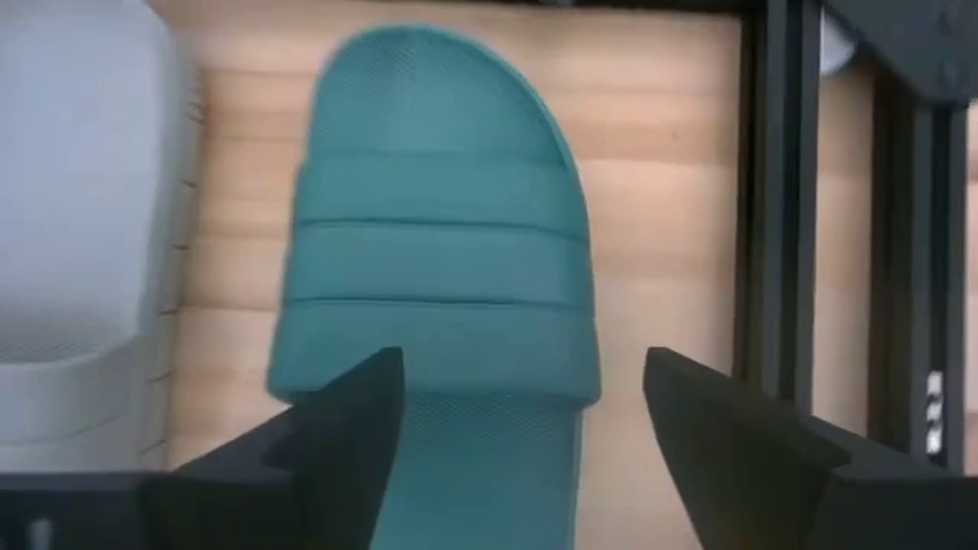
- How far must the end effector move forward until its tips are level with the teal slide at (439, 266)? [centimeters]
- About 3.7 centimeters along the axis.
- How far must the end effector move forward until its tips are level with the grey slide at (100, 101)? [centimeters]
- About 9.0 centimeters along the axis.
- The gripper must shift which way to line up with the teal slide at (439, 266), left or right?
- The teal slide at (439, 266)? left.
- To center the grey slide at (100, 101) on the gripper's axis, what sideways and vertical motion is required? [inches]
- To center the grey slide at (100, 101) on the tool axis, the gripper moves 5.9 inches left and 2.1 inches up.
